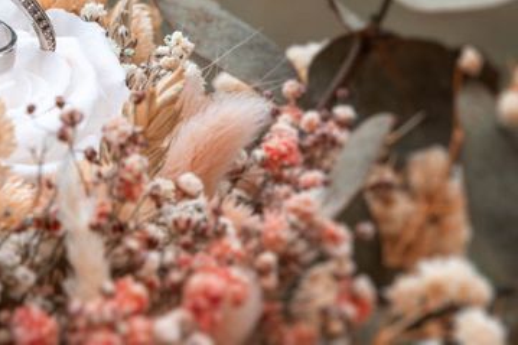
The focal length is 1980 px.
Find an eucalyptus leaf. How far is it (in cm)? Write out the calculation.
Location: (394, 83)
Edge pixels: (316, 55), (452, 104)
Apparent span = sqrt((452 - 316)**2 + (104 - 55)**2) = 145 px
Actual span ~ 2.1 cm
Depth = focal length * actual span / apparent span = 1980 * 2.1 / 145 = 28.7 cm
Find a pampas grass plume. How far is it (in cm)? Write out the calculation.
Location: (81, 237)
Edge pixels: (67, 162), (93, 298)
Apparent span = sqrt((93 - 67)**2 + (298 - 162)**2) = 138 px
Actual span ~ 1.8 cm
Depth = focal length * actual span / apparent span = 1980 * 1.8 / 138 = 25.8 cm
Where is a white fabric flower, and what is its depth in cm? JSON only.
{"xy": [16, 87], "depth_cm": 28.7}
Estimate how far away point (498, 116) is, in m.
0.27
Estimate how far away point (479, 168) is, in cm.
26.3
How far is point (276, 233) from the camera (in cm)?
25.7
